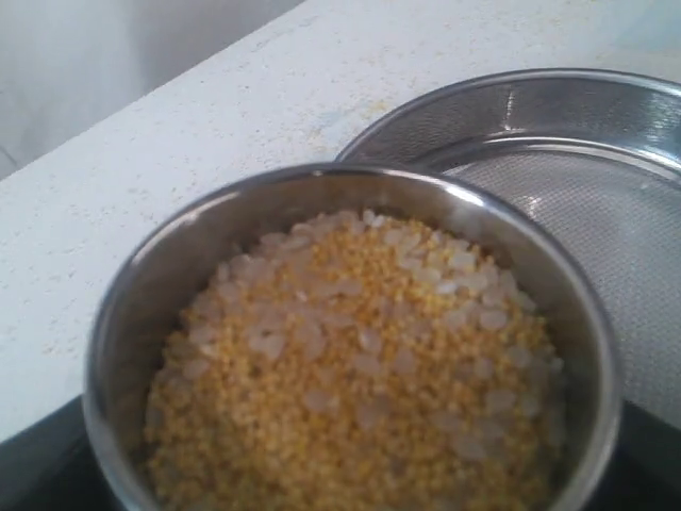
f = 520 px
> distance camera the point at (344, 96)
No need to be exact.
38 centimeters
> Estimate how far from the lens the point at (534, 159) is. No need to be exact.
29 centimeters
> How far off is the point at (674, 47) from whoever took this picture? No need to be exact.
34 centimeters
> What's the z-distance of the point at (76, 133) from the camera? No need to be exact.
48 centimeters
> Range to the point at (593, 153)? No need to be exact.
28 centimeters
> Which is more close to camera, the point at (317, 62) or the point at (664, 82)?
the point at (664, 82)
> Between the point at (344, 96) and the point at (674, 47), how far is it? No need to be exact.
22 centimeters
